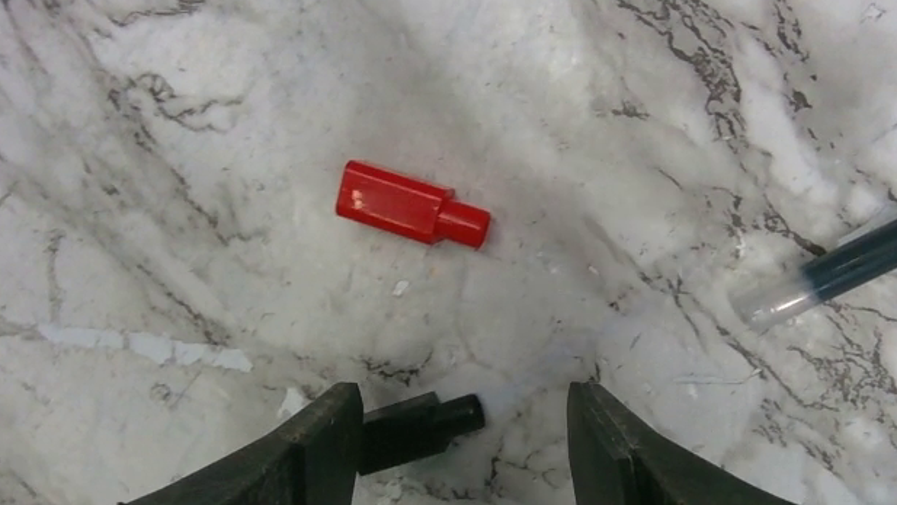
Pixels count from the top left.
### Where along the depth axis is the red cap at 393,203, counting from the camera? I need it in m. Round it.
Somewhere near 0.14 metres.

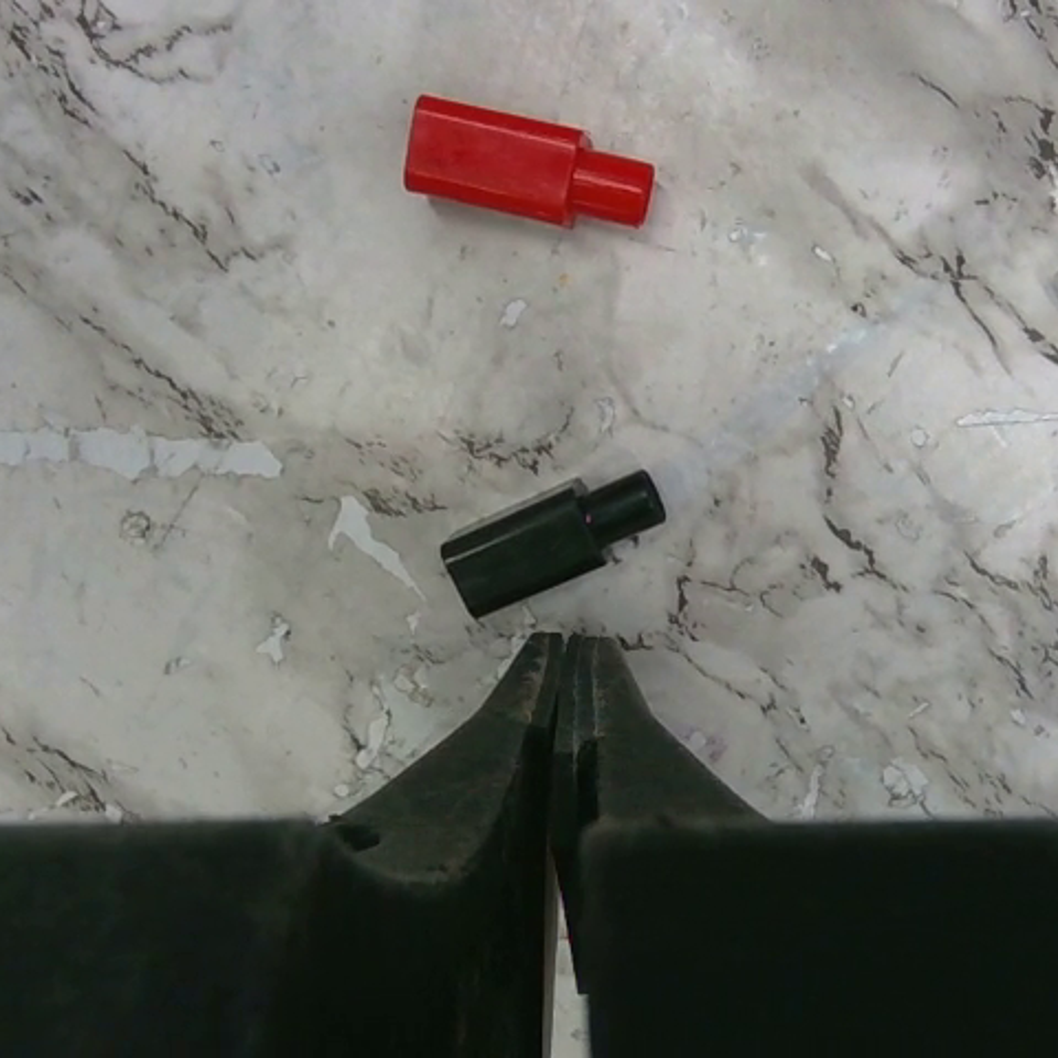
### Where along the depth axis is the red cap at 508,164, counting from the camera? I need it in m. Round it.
Somewhere near 0.13 metres.

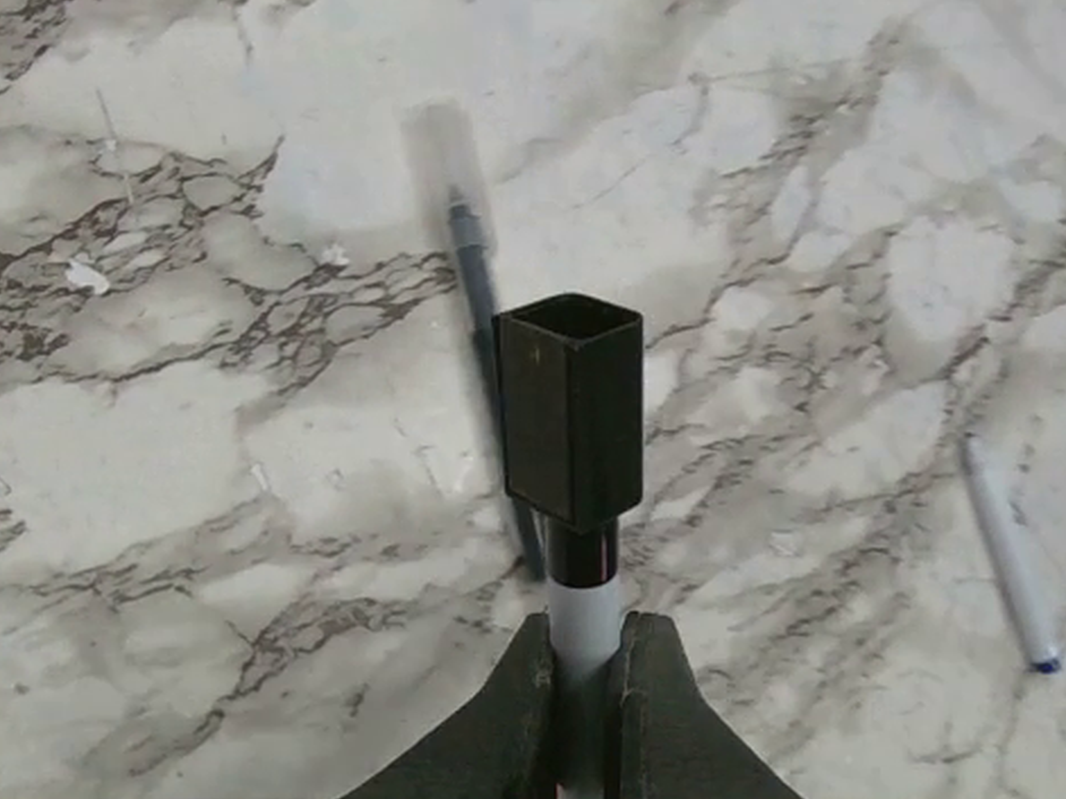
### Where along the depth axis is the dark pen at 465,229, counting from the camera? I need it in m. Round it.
Somewhere near 0.25 metres.

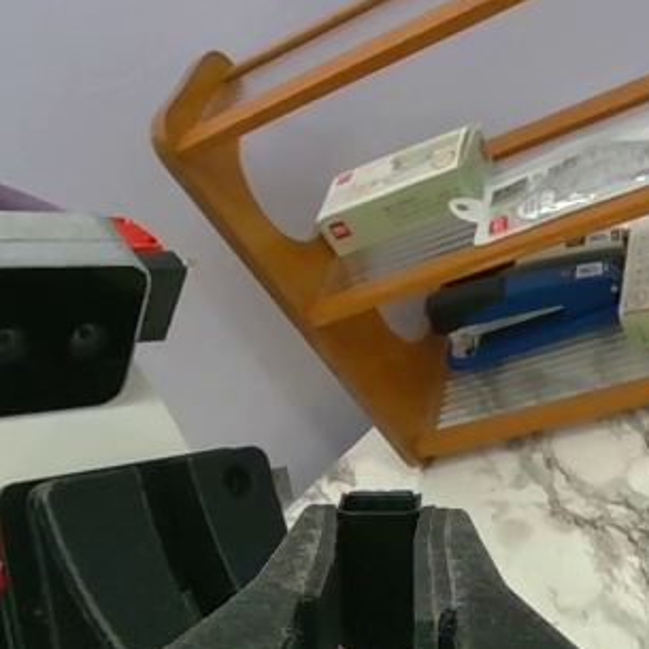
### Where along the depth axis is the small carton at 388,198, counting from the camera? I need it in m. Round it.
Somewhere near 0.59 metres.

